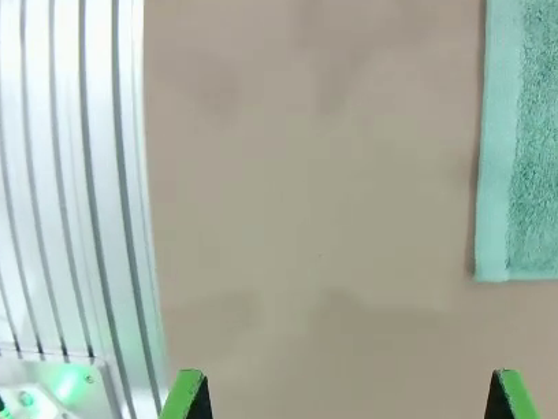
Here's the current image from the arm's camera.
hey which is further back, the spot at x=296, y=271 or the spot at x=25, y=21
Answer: the spot at x=25, y=21
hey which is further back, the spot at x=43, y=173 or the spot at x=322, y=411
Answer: the spot at x=43, y=173
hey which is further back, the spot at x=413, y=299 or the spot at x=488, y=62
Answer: the spot at x=413, y=299
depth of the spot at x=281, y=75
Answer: 223 millimeters
